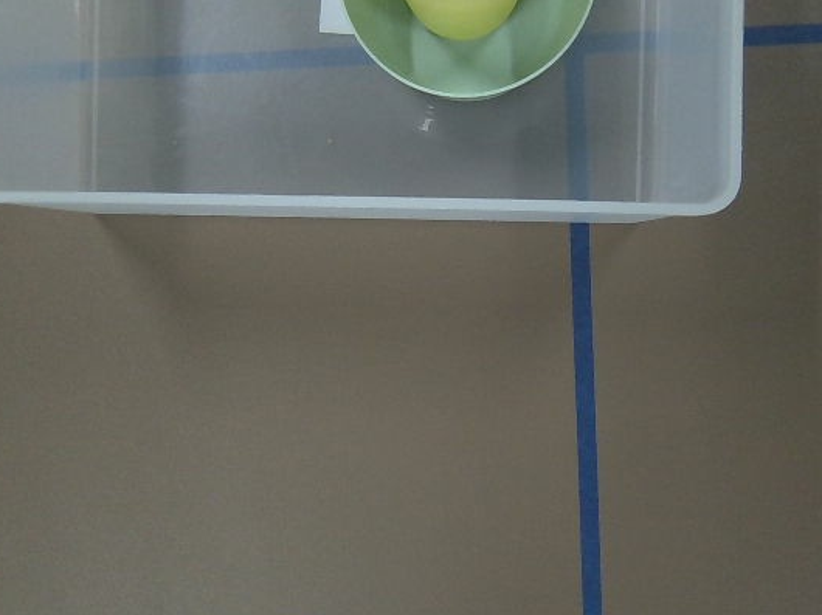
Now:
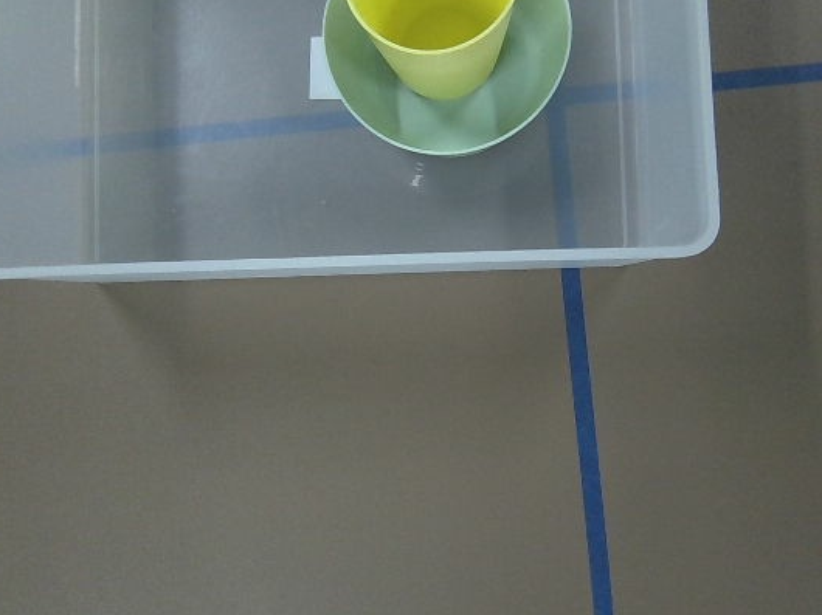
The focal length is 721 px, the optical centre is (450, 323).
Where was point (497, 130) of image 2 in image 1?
[512, 76]
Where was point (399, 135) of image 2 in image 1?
[411, 75]
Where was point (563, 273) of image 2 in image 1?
[572, 227]
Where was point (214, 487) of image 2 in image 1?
[208, 426]
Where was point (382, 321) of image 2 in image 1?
[384, 267]
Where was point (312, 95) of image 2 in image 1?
[322, 28]
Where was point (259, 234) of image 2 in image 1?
[262, 171]
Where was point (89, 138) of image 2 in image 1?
[88, 61]
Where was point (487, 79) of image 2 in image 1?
[506, 21]
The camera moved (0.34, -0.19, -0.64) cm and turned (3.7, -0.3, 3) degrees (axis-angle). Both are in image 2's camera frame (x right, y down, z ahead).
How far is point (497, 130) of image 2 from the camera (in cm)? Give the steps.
Same point in image 1: (512, 76)
Lens distortion: small
Corrected for the turn = (512, 76) rotated by (-3.7, 0.3, -3) degrees = (503, 124)
Disparity in x = 503 − 497 = 6 px, too small to triangulate
Depth by eye ≈ 38.8 cm
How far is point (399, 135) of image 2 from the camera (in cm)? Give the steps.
Same point in image 1: (411, 75)
Lens distortion: small
Corrected for the turn = (411, 75) rotated by (-3.7, 0.3, -3) degrees = (404, 128)
Disparity in y = 128 − 135 = -7 px, too small to triangulate
Depth by eye ≈ 38.8 cm
